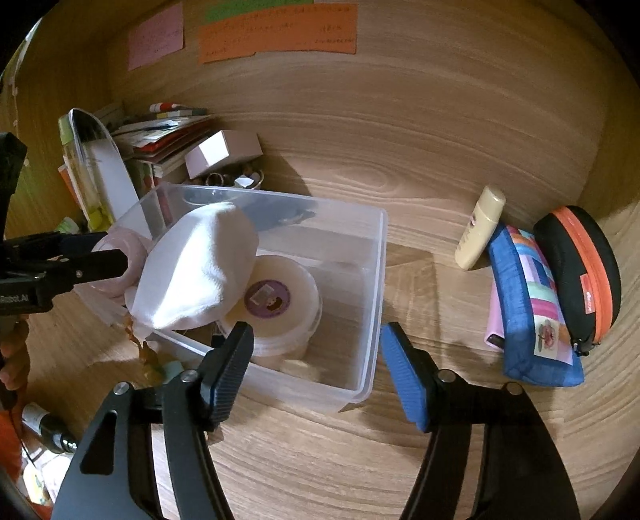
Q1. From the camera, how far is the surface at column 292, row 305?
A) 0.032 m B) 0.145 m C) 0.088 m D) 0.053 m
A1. B

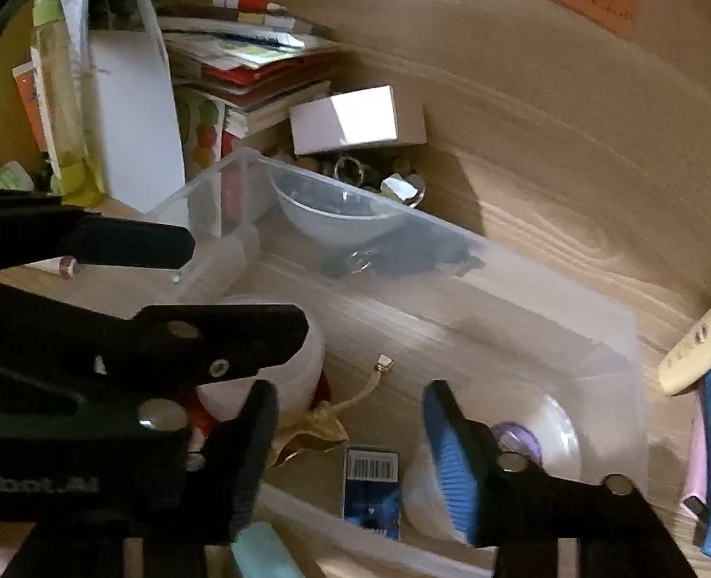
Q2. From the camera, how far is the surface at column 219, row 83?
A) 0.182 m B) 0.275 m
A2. A

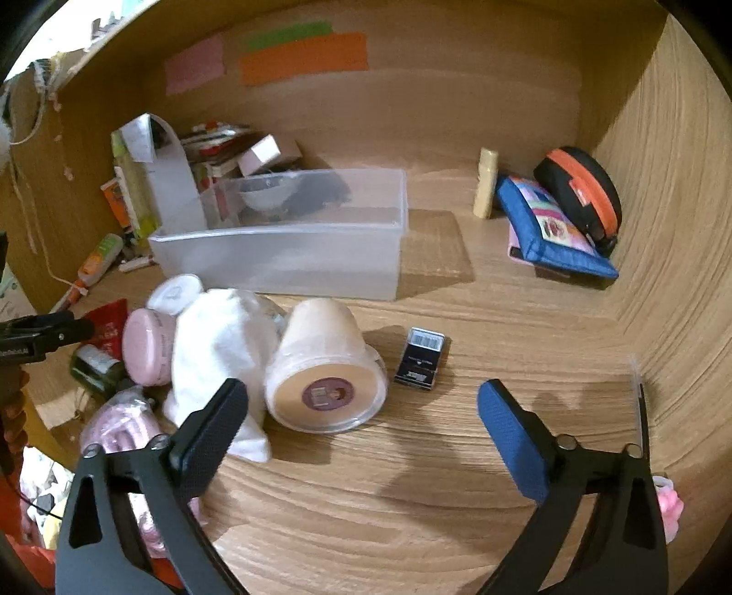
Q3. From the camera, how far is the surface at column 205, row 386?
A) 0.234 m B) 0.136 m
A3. B

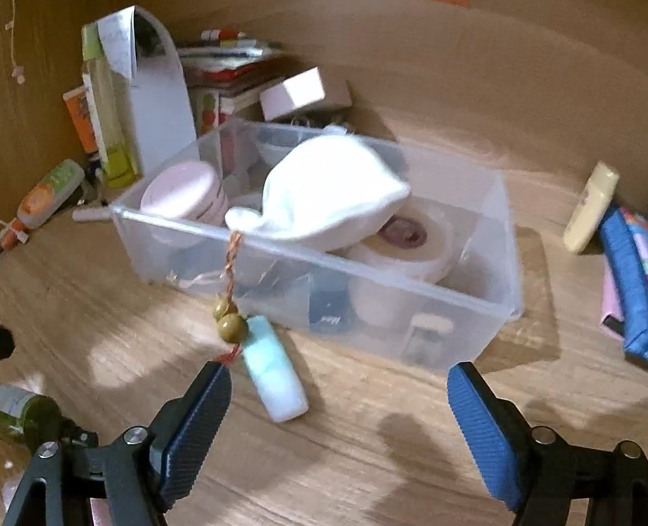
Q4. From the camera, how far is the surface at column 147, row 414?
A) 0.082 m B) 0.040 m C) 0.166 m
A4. C

